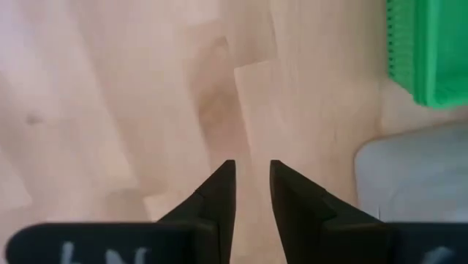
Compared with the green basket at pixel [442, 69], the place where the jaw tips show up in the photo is lower.
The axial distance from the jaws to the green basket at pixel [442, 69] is 13cm.
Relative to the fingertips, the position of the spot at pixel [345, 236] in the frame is lower.
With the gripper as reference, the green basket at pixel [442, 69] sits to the right.
